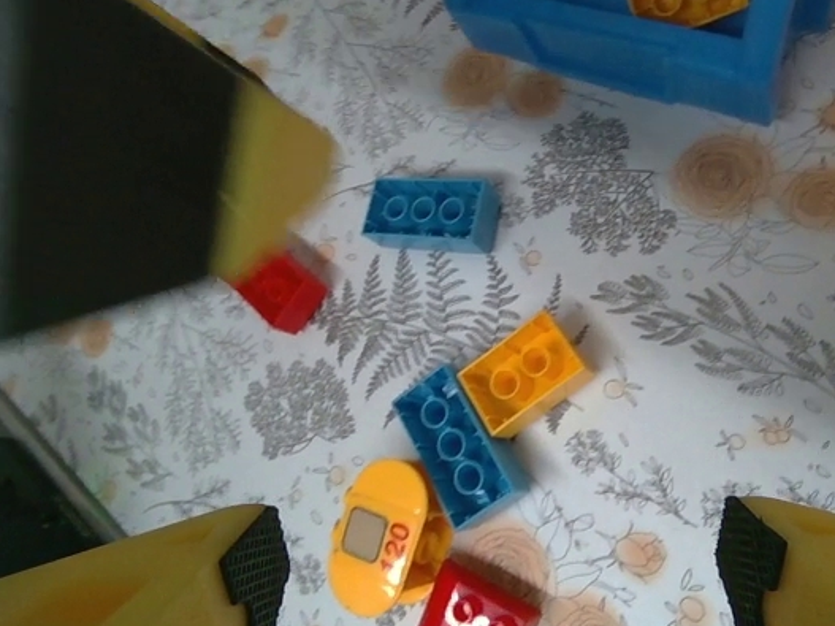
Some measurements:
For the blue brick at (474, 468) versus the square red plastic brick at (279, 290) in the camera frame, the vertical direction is down.
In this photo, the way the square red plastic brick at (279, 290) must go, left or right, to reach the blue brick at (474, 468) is right.
